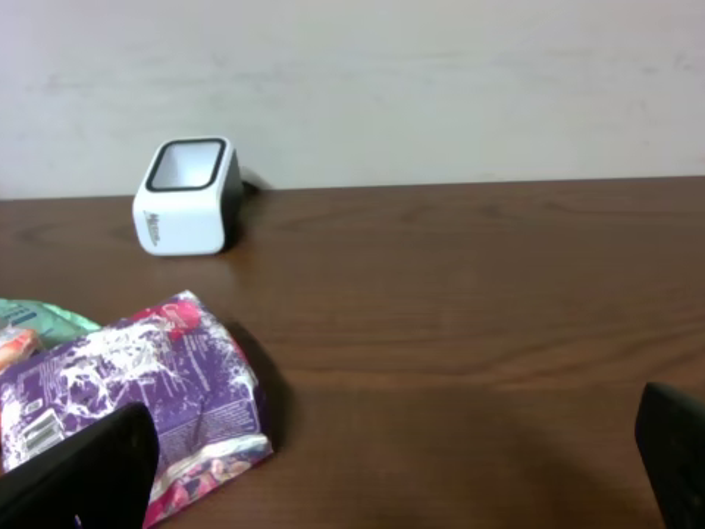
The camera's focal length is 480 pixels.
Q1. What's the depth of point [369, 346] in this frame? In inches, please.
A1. 13.6

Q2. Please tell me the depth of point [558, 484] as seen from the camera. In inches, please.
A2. 9.4

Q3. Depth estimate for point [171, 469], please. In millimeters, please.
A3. 248

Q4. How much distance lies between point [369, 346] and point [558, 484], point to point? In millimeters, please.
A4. 153

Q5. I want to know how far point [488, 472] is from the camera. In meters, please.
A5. 0.250

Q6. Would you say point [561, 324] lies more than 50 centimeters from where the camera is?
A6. no

